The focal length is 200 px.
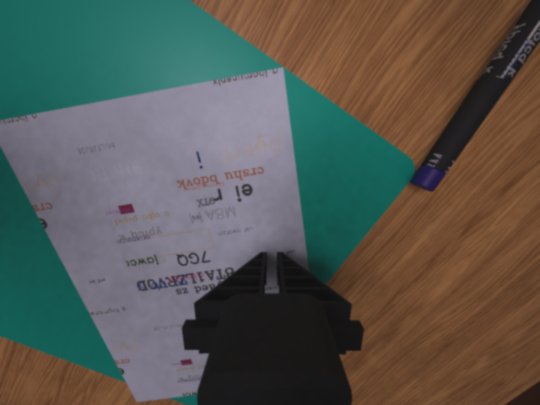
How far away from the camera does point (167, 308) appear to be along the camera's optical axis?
18.7 cm

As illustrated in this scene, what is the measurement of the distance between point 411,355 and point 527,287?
0.125 meters

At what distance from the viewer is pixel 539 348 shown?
0.682 feet

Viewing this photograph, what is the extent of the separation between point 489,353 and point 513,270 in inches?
3.99

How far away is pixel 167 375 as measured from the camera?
0.213 metres

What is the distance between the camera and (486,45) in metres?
0.131

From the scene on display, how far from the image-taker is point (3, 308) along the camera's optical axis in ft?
0.610

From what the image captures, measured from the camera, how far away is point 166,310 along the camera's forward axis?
0.188 m

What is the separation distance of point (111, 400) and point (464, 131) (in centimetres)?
41.8

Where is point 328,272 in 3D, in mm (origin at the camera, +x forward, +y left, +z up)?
(178, -52, -62)

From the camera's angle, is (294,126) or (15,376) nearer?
(294,126)

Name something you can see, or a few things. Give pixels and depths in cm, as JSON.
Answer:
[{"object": "marker", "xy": [481, 98], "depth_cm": 12.5}]

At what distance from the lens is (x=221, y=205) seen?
0.159 m

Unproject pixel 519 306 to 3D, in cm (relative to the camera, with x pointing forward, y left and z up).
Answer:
(19.2, -24.0, -10.0)

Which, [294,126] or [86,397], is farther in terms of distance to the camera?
[86,397]

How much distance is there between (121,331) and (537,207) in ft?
1.264

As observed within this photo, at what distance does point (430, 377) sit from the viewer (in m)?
0.219

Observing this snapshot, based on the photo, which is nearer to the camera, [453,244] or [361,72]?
[361,72]
